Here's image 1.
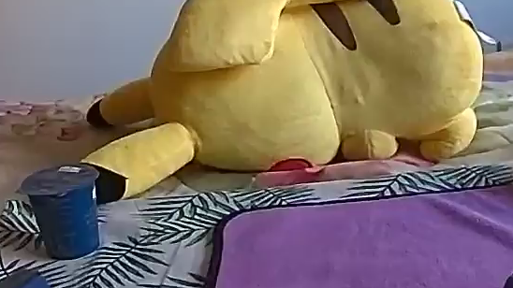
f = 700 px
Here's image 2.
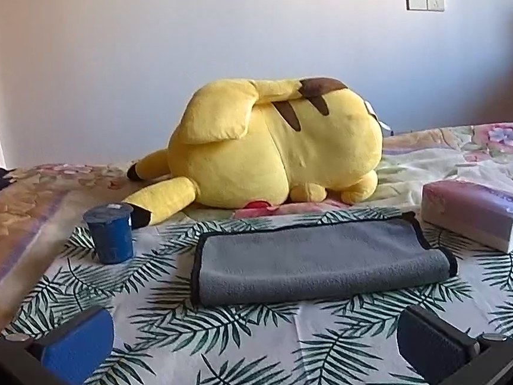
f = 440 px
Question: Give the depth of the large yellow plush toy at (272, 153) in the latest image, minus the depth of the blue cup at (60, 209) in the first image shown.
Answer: 19.6 centimetres

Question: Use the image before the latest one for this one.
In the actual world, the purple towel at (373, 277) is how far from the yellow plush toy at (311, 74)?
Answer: 31.8 centimetres

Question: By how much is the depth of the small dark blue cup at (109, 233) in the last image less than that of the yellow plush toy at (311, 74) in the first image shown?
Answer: 22.5 centimetres

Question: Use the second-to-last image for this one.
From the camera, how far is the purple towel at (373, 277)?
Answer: 51.0 centimetres

